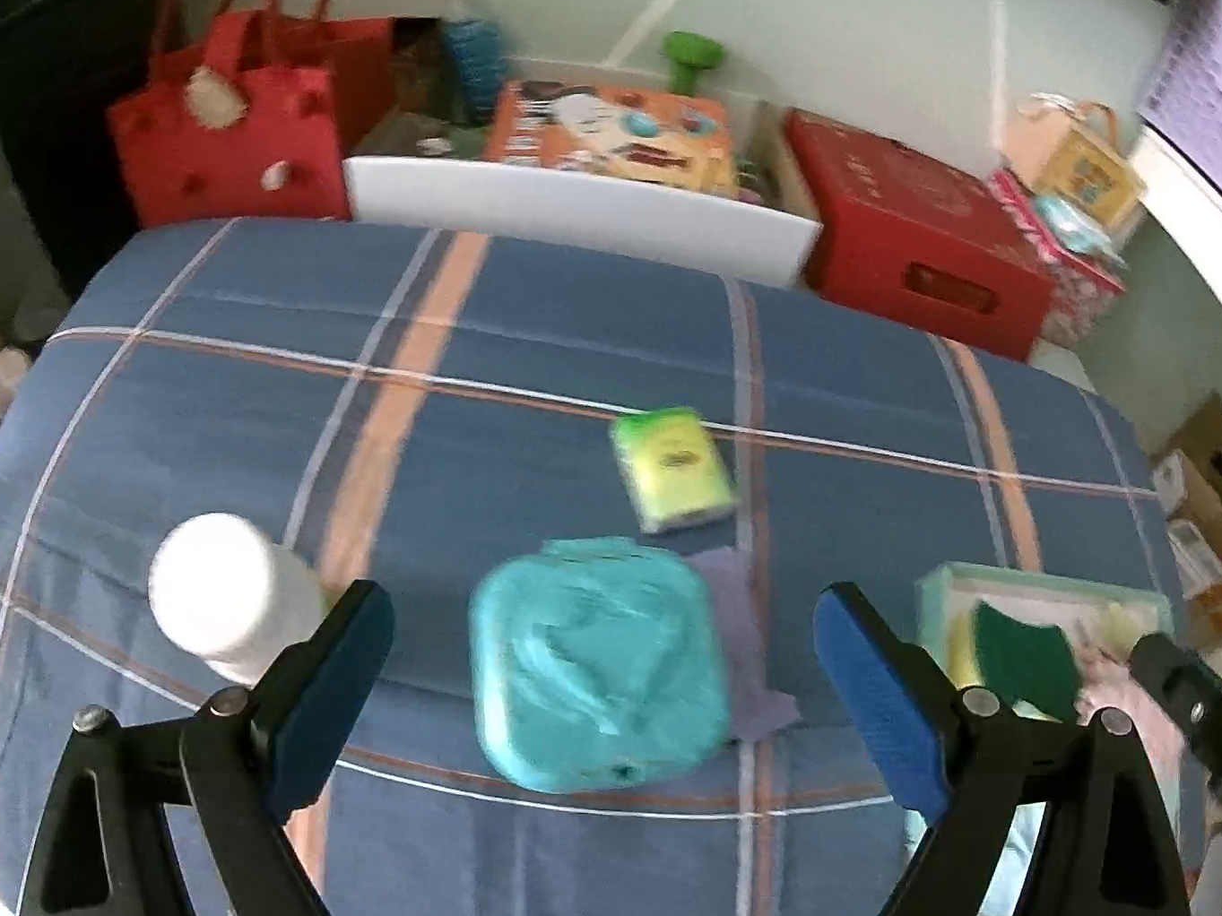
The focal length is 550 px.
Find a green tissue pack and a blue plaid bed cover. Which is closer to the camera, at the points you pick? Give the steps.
Green tissue pack: at (675, 470), depth ≈ 28.2 cm
Blue plaid bed cover: at (514, 323), depth ≈ 35.2 cm
Depths: 28.2 < 35.2
Closer to the camera: green tissue pack
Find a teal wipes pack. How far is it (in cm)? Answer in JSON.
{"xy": [599, 681], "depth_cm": 16.0}
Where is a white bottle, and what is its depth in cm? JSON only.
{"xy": [231, 596], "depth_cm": 14.3}
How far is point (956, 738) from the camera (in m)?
0.06
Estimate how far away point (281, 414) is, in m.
0.29
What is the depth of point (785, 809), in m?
0.21
